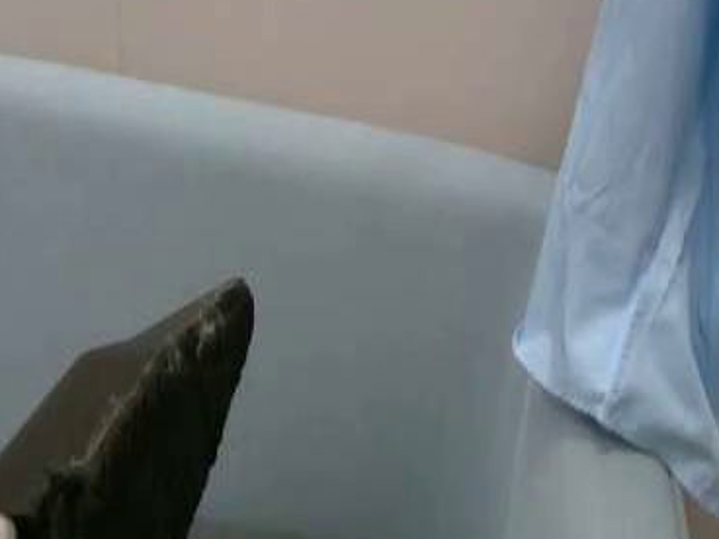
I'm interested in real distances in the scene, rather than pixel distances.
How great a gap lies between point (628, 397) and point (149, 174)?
21.93 inches

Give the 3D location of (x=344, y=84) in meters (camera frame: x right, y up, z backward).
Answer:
(-0.015, 0.174, -0.824)

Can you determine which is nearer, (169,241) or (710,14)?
(710,14)

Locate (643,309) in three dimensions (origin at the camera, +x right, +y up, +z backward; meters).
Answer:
(0.204, -0.021, -0.436)

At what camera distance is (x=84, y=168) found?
0.774 metres

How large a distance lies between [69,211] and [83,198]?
0.85 inches

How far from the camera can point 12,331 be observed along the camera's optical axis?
0.829 metres

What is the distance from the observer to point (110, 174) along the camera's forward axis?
2.526 ft

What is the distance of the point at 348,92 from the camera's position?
826 millimetres

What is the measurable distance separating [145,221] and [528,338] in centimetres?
47.3

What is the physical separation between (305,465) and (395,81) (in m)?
0.374

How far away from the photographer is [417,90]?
2.657ft

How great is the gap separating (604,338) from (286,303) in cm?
40.8

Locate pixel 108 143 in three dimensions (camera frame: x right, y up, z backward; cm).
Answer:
(-27.5, 10.5, -76.7)

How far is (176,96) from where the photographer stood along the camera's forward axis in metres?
0.771

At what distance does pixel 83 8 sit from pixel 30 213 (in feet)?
0.685

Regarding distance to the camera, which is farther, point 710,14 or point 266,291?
point 266,291

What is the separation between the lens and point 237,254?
75.9 centimetres

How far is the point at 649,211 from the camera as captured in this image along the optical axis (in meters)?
0.434

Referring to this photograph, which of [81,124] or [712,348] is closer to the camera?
[712,348]

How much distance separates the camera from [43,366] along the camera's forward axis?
2.720 ft
